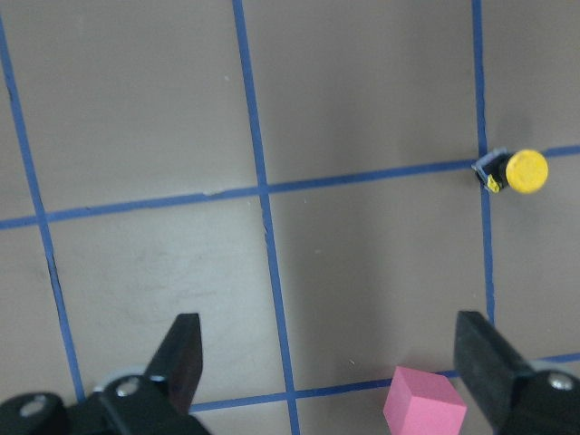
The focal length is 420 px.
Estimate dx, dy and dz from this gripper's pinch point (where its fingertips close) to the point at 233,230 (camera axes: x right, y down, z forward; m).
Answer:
(-0.080, -0.023, 0.297)

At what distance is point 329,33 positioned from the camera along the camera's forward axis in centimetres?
42.8

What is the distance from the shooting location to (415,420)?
429 millimetres

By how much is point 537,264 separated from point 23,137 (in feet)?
1.87

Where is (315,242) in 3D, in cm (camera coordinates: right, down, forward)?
(2.0, 2.9, 46.2)

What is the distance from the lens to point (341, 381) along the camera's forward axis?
487 mm

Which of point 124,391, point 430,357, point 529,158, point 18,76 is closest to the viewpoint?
point 124,391

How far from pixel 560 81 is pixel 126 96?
0.45m

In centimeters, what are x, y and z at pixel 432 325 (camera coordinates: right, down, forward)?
(15.4, 12.5, 48.1)

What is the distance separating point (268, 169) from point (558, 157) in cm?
31.4

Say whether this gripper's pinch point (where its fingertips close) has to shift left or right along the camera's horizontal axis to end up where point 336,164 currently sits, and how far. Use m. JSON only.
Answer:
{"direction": "right", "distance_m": 0.030}

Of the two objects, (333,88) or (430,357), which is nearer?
(333,88)

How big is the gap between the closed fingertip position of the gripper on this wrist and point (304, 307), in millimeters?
320

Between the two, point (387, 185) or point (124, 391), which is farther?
point (387, 185)

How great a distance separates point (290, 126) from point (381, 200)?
12.5 cm

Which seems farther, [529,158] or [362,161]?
[362,161]

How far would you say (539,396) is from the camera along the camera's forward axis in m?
0.09

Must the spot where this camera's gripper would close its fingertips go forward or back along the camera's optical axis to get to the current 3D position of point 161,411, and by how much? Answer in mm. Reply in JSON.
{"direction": "back", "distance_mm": 73}

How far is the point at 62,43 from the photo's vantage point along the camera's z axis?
0.42 meters

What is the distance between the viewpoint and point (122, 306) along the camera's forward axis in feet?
1.53

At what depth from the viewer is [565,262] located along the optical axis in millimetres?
476

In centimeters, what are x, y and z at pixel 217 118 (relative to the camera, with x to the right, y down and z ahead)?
(-8.2, -10.1, 43.8)

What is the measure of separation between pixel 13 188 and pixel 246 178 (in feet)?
0.80

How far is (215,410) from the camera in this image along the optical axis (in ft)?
1.60

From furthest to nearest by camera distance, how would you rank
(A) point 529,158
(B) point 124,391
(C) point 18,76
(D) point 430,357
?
(D) point 430,357 > (C) point 18,76 > (A) point 529,158 > (B) point 124,391

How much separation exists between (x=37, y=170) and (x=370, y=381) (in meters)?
0.43

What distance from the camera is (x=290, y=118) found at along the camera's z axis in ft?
1.44
